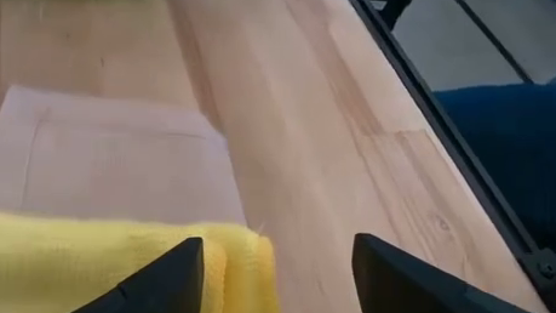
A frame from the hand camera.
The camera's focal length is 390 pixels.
Which has more distance from the camera: the surface at <102, 43> or the surface at <550, 171>? Answer: the surface at <550, 171>
camera to the surface at <241, 73> distance pls Answer: 9 in
Work out whether the surface at <129, 137> or the surface at <367, 311> is the more distant one. Answer: the surface at <129, 137>
How much distance lies between the surface at <129, 137> and the surface at <102, 43>, point to point? Answer: 3 in
From this vantage point, how far off is the surface at <342, 273>? Answer: 7 in
Tell me how far it is between the surface at <515, 175> and the surface at <342, 273>. Answer: 24 in
Compute the depth of the surface at <515, 175> in camera coordinates. Answer: 26 in
